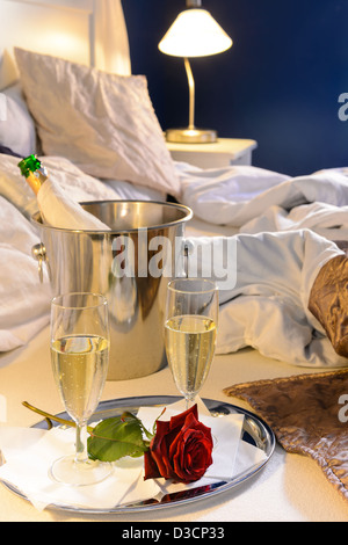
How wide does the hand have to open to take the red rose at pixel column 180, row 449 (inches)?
I'd say 2.5 inches.
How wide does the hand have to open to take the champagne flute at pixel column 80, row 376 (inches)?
I'd say 2.0 inches.
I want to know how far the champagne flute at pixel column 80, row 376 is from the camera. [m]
I'd estimate 1.020 meters.
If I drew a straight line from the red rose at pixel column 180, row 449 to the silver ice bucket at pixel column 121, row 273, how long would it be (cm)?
About 31.3 centimeters, straight-line.
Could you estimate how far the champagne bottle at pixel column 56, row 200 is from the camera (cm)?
I'd estimate 130.6 centimeters.
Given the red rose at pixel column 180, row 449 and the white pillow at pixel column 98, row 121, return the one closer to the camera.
The red rose, it seems.
